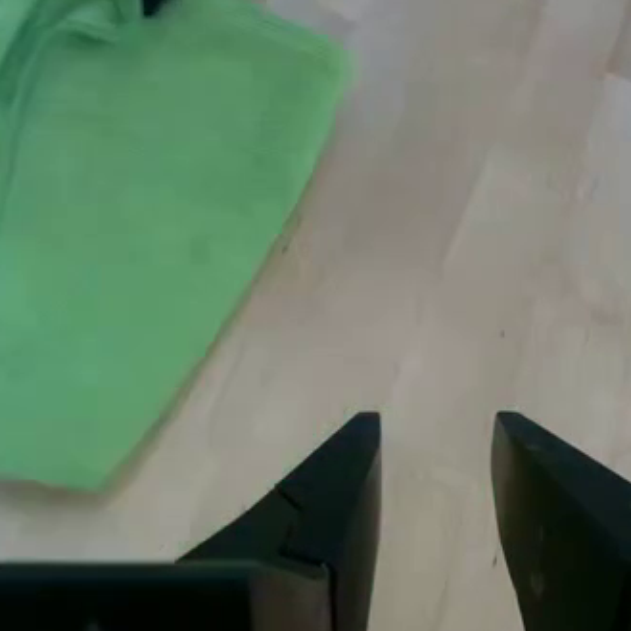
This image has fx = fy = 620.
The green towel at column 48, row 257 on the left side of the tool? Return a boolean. True
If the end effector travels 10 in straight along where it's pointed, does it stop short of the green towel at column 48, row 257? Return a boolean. False
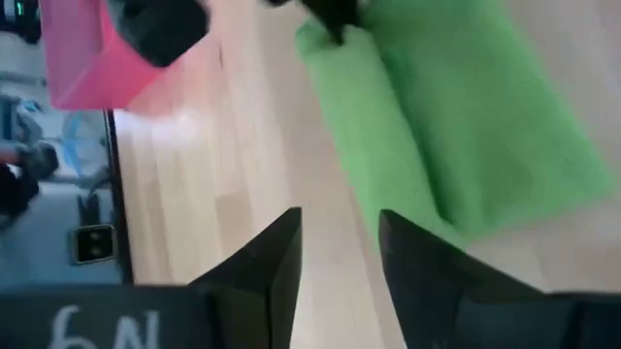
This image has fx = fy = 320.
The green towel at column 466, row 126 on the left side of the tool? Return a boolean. False
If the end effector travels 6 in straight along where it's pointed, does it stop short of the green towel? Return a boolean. False
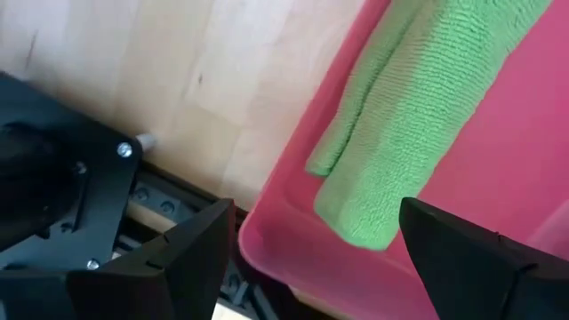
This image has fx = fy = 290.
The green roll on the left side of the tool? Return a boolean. False
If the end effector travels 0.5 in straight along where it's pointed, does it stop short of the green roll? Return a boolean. True
